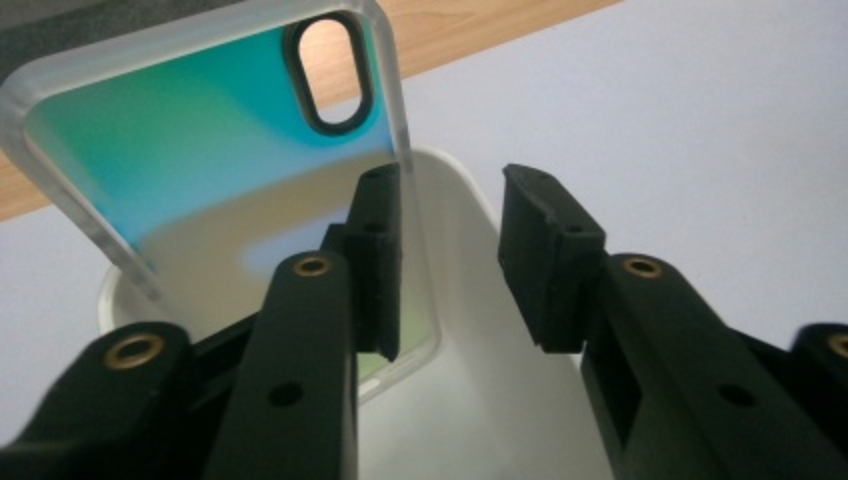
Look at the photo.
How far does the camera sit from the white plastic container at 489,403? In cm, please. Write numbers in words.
eighteen centimetres
